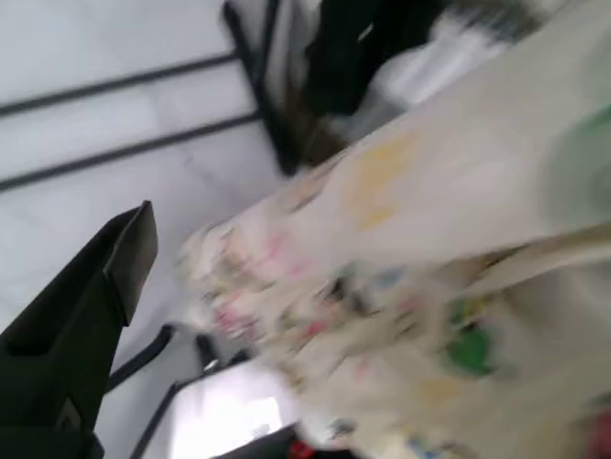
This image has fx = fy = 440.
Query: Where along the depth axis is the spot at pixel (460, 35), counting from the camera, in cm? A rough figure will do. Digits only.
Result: 46
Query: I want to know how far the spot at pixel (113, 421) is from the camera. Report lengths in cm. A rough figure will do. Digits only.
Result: 69
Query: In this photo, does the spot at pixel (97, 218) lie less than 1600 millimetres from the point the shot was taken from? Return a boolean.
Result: true
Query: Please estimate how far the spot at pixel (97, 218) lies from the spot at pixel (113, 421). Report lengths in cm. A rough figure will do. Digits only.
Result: 35
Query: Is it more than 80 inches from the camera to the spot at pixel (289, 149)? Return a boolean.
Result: false
